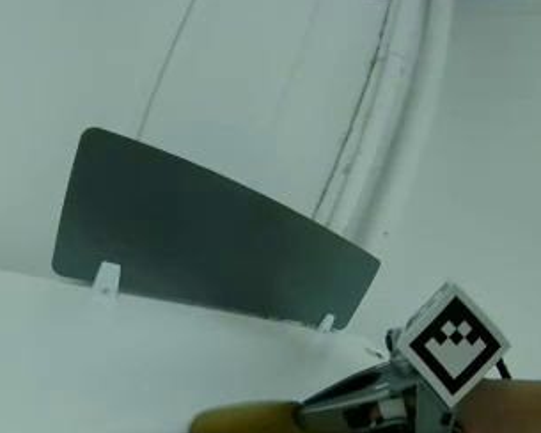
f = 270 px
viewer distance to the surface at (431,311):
20 centimetres
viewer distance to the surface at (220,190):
47 centimetres
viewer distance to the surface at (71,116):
40 centimetres
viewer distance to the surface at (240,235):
51 centimetres
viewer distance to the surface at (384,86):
76 centimetres
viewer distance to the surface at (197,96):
54 centimetres
